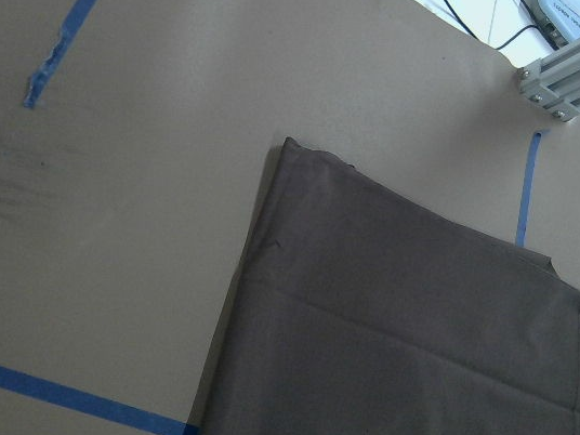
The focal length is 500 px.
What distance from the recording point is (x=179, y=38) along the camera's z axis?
0.356m

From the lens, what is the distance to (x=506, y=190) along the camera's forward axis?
0.460m

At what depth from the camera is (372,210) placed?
39.2 cm

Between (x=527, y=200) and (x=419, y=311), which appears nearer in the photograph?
(x=419, y=311)

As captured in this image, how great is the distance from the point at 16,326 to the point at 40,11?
196 millimetres

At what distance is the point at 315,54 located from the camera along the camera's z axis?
1.324 feet

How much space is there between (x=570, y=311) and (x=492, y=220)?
0.113 m

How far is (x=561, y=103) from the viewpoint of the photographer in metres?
0.486

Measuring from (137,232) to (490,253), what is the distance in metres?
0.294

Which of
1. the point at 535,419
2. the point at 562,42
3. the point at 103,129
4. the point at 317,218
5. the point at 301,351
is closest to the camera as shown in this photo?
the point at 103,129

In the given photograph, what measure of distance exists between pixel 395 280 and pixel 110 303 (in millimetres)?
206

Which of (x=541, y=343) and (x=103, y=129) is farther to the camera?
(x=541, y=343)

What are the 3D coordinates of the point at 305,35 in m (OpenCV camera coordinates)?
(0.013, -0.147, 0.403)

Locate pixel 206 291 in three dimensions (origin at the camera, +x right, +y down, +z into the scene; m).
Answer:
(-0.054, 0.048, 0.325)

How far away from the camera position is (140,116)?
1.087 feet

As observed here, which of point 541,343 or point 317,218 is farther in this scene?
point 541,343

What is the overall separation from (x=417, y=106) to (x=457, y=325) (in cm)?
18.7

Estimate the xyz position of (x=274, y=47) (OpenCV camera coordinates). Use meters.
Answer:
(-0.012, -0.132, 0.388)

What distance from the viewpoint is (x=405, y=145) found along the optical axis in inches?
16.60

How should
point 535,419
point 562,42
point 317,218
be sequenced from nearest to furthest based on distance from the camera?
point 317,218
point 535,419
point 562,42

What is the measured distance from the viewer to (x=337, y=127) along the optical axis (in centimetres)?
39.6

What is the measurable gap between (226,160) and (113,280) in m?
0.110

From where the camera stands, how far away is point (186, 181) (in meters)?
0.335
